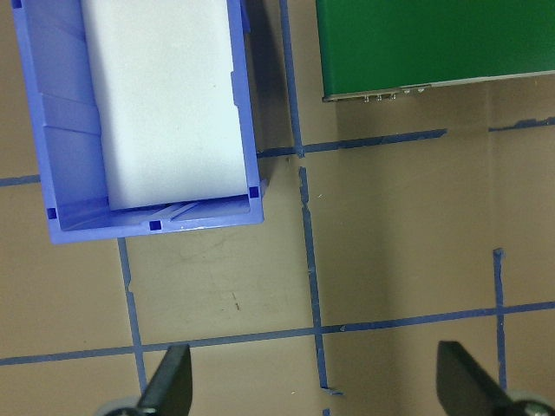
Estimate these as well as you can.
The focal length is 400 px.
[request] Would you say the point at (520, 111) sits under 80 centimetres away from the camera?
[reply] Yes
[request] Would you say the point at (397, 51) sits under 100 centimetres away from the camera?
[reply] Yes
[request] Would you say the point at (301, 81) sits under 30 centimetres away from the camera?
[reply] No
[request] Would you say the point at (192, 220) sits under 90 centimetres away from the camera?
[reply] Yes
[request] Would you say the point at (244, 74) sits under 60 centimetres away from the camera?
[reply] Yes
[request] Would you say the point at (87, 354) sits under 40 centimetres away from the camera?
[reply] No
